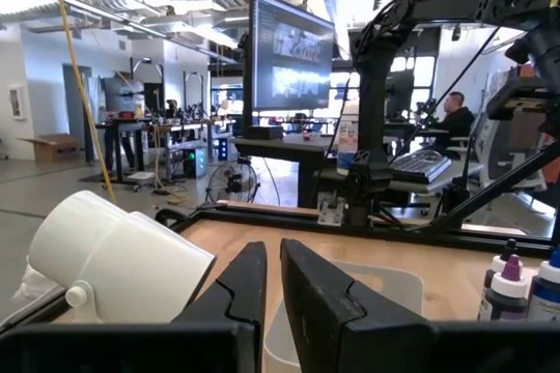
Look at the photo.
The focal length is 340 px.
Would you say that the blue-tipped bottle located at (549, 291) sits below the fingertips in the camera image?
Yes.
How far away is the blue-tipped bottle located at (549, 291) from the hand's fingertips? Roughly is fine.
The gap is 432 mm.
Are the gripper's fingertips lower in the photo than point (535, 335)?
No.
